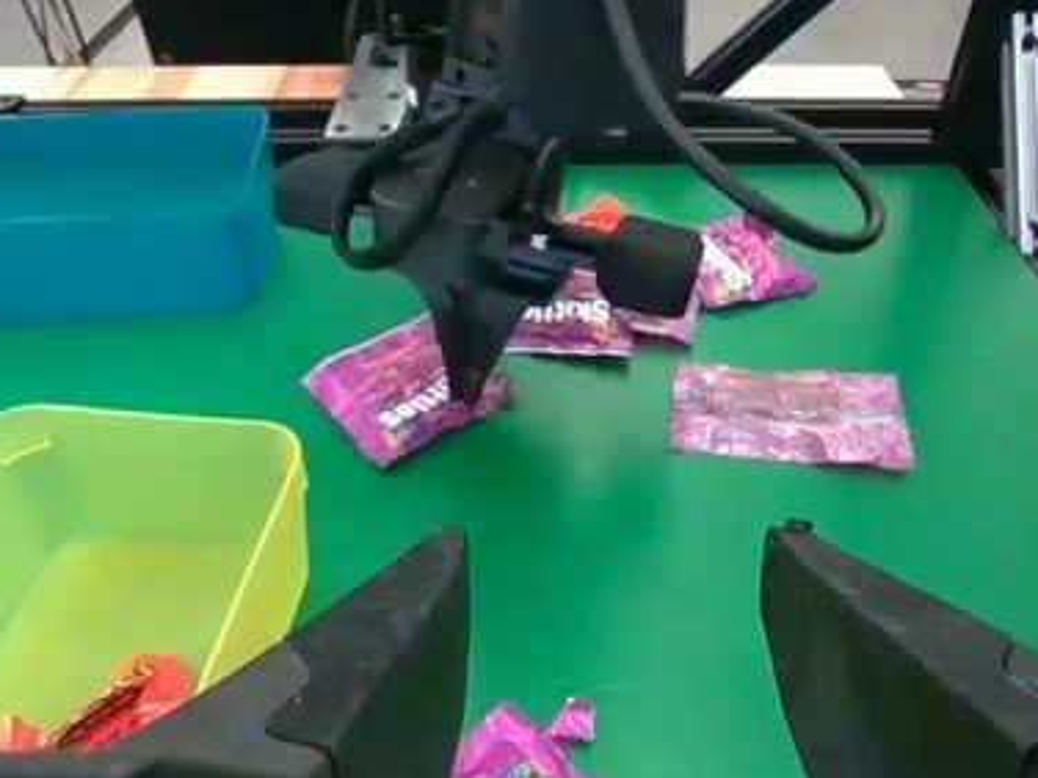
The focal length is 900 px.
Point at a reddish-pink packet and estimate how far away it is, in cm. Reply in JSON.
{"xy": [821, 417], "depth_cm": 43.0}
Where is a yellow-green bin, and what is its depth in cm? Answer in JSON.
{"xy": [98, 542], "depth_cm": 37.0}
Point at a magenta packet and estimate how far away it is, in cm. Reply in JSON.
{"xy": [379, 384], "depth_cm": 44.0}
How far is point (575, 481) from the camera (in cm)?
40.0
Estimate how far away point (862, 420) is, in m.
0.427
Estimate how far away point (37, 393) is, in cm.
44.5
